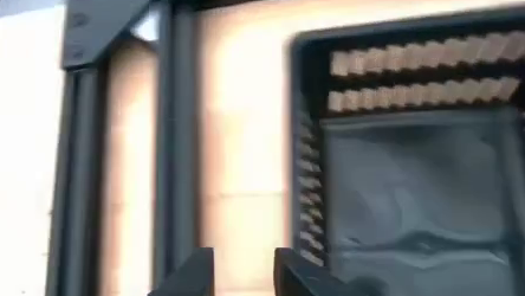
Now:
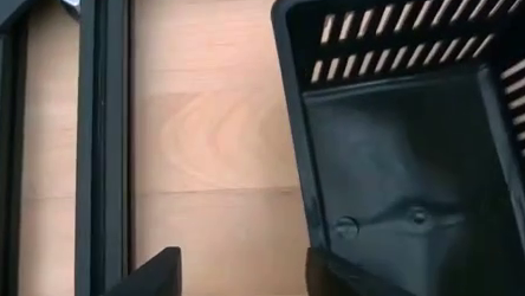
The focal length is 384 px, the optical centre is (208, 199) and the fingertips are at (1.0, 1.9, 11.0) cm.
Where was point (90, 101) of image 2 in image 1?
[163, 123]
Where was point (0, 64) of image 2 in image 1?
[92, 93]
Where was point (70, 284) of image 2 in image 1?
[145, 281]
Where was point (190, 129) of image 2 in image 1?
[250, 140]
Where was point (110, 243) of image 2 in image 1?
[180, 239]
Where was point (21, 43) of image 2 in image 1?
[108, 75]
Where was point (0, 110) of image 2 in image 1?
[92, 130]
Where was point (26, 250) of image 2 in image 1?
[110, 250]
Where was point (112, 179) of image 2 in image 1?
[183, 183]
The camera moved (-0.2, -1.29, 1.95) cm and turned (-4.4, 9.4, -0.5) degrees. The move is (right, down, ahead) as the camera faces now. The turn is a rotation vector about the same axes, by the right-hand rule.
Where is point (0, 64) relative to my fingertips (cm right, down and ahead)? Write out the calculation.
Match in image 1: (92, 93)
Lens distortion: small, but the parallax is too slight for a reliable depth
Estimated depth ≈ 16.6 cm
Right of the camera = (x − centre x) × depth / focal length = (0 − 208) × 16.6 / 384 = -9.0 cm
Down from the camera = (y − centre y) × depth / focal length = (64 − 199) × 16.6 / 384 = -5.8 cm
From the fingertips = (right, down, depth) − fingertips = (-9.0, -5.8, 16.6) − (1.0, 1.9, 11.0) = (-10.0, -7.7, 5.6) cm
Between the fingers? no
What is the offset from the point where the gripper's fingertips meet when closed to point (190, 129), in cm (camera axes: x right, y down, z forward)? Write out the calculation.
Match in image 1: (250, 140)
Lens distortion: small
Without the rotation = (250, 140) rotated by (4.4, -9.4, 0.5) degrees = (188, 110)
Shift in y = 110 − 129 = -19 px
Pixels from centre = 110 − 199 = -89 px
Depth = (focal length × move down − pixels from centre × move ahead) / shift = (384 × (-1.29) − (-89) × 1.95) / (-19) = (-495.36 − (-173.55)) / (-19) = -321.81 / (-19) = 16.9 cm
Right of the camera = (x − centre x) × depth / focal length = (190 − 208) × 16.9 / 384 = -0.8 cm
Down from the camera = (y − centre y) × depth / focal length = (129 − 199) × 16.9 / 384 = -3.1 cm
From the fingertips = (right, down, depth) − fingertips = (-0.8, -3.1, 16.9) − (1.0, 1.9, 11.0) = (-1.8, -5.0, 5.9) cm
Between the fingers? no
